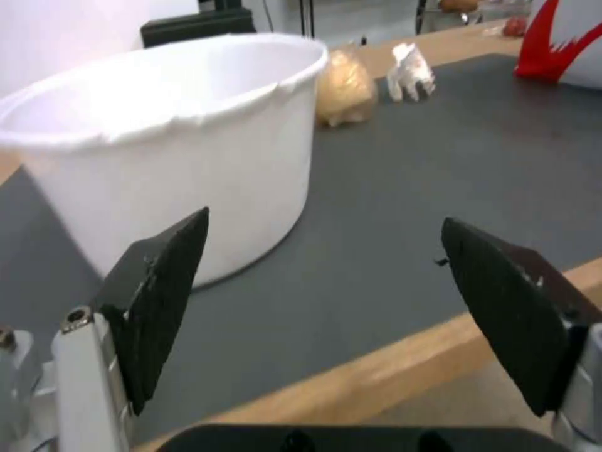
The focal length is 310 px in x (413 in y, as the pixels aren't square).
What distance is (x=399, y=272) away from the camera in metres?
0.198

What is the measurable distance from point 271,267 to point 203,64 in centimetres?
19.1

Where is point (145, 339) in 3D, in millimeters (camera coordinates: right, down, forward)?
(-43, 23, 83)

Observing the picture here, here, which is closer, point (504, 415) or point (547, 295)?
point (547, 295)

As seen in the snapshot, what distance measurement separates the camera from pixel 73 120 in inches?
9.64

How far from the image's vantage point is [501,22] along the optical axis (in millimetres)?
751

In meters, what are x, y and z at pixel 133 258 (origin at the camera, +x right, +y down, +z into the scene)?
(-0.051, 0.007, 0.092)

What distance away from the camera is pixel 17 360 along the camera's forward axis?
0.231 feet

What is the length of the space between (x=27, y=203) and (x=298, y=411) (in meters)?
0.336

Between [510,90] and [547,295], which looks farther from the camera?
[510,90]

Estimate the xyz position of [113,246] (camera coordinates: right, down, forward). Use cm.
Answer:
(-10.8, 0.8, 17.4)

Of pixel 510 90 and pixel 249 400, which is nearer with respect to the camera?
pixel 249 400

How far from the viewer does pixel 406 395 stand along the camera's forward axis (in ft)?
0.539

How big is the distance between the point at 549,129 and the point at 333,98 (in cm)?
23.1

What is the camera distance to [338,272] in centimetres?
20.3

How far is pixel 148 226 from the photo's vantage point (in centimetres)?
16.5

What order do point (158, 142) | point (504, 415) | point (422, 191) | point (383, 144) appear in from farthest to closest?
point (504, 415), point (383, 144), point (422, 191), point (158, 142)

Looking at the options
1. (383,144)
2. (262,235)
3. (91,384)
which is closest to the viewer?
(91,384)

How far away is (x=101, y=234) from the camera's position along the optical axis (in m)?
0.170

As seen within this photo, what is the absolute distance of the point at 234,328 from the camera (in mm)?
178

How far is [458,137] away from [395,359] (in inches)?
9.59

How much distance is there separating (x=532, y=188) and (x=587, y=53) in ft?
0.781

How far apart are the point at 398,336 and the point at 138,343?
13.1 cm
